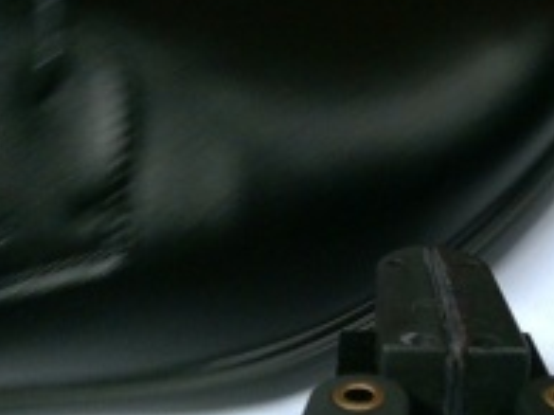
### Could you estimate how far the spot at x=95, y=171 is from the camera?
0.149 metres

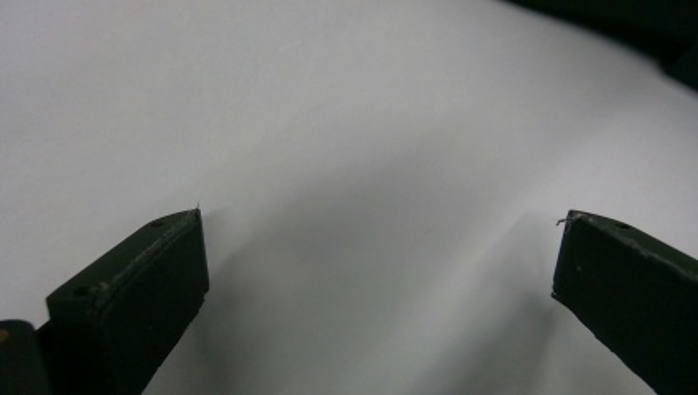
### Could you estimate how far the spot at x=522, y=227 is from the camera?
0.119 metres

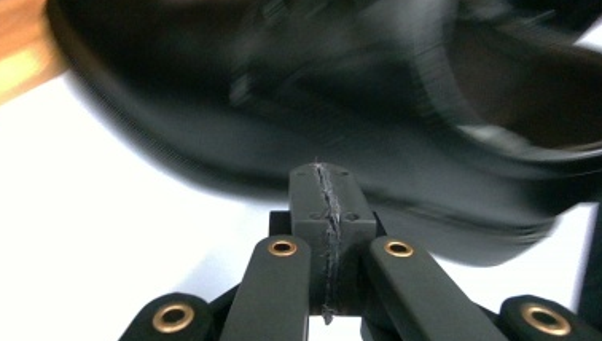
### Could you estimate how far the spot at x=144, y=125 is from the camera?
0.180 metres

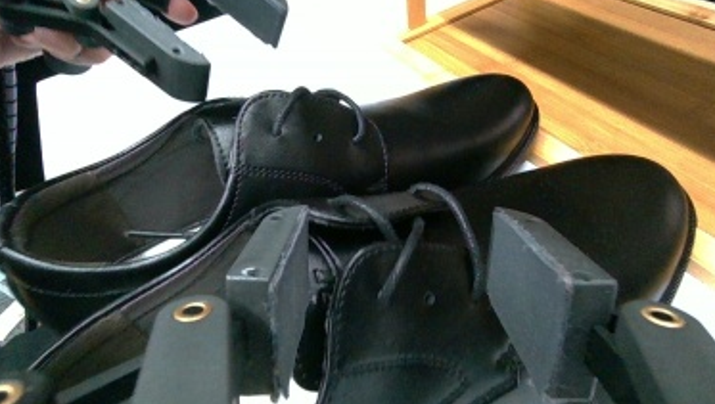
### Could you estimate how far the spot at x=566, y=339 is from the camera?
0.070 metres

